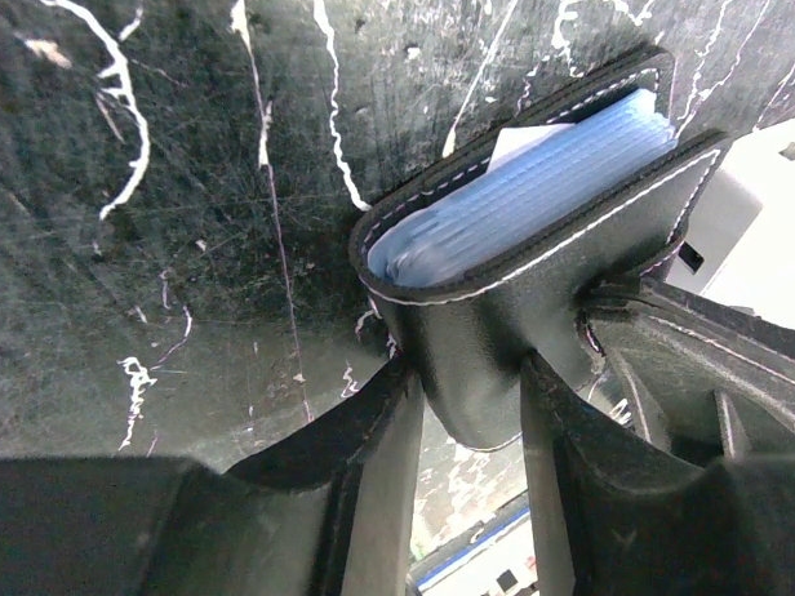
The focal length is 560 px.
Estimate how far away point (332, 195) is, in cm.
9.2
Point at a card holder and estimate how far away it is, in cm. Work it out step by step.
Pixel: (466, 324)
Opposite edges: (401, 349), (723, 137)
Span in pixels = √((723 − 401)² + (349 − 137)²) = 386 px
Real span ≈ 7.9 cm
Distance from the camera = focal length × real span / span in pixels = 560 × 7.9 / 386 = 11.5 cm
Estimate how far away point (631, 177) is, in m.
0.107
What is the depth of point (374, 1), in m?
0.072
